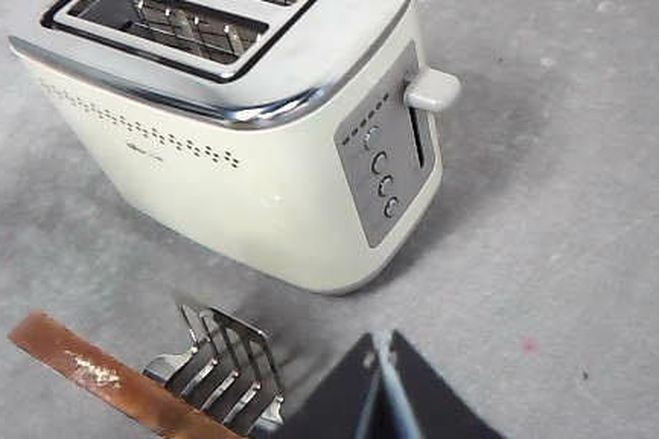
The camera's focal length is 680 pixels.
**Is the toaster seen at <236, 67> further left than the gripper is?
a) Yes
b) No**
a) Yes

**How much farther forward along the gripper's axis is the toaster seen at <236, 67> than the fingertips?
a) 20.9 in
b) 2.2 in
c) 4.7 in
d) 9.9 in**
d) 9.9 in

